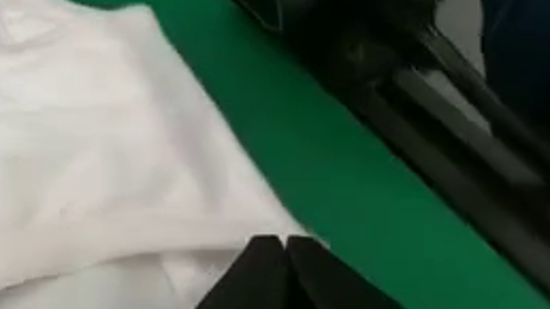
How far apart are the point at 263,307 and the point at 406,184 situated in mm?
97

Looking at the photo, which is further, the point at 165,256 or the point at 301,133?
the point at 301,133

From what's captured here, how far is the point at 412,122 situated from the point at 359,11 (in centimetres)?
3.2

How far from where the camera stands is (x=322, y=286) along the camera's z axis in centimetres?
8.8

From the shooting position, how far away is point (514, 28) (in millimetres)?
468

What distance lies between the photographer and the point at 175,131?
5.90 inches

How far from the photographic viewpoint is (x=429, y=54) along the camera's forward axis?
0.529ft

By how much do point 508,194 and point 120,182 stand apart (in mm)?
89

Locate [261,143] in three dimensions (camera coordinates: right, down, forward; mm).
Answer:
(-4, -3, 189)

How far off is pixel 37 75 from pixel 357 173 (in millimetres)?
81

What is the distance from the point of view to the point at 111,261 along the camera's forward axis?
12.4 cm

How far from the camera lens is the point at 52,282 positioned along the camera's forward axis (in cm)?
12.0

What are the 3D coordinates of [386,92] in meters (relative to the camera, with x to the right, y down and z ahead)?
(0.030, -0.017, 0.191)

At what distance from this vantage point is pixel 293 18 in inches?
7.43

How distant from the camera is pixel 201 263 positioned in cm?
12.8

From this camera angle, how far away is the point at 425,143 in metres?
0.179

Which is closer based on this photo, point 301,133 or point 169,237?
point 169,237

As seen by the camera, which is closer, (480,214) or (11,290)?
(11,290)

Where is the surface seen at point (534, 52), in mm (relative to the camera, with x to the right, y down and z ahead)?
(166, -66, 467)
